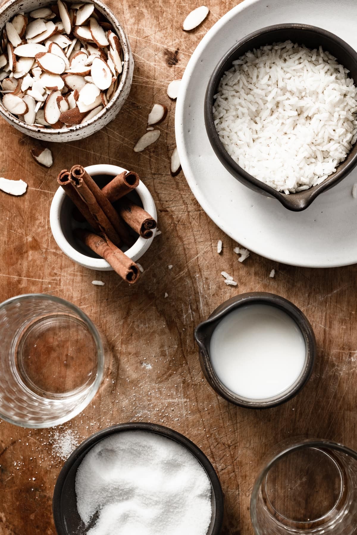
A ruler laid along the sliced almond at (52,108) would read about 2.2cm.
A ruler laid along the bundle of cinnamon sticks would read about 7.9cm.
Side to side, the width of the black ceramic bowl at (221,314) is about 7.8cm.
